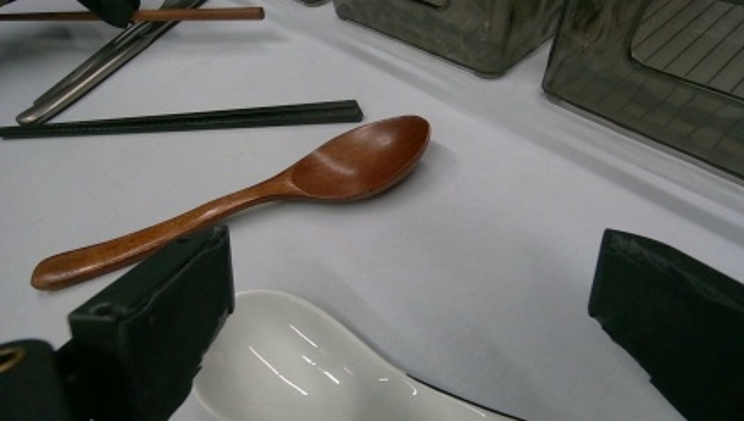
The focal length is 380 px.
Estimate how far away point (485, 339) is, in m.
0.128
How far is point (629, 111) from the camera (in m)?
0.170
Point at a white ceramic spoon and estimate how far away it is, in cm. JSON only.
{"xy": [290, 369], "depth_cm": 11.8}
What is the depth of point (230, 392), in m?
0.118
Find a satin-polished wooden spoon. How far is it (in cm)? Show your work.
Position in the image: (362, 162)
Opposite edges: (47, 288), (428, 136)
Size in pixels = √((428 - 47)² + (288 - 136)²) = 410 px
True size ≈ 17.5 cm
Distance from the camera = focal length × true size / size in pixels = 380 × 17.5 / 410 = 16.2 cm
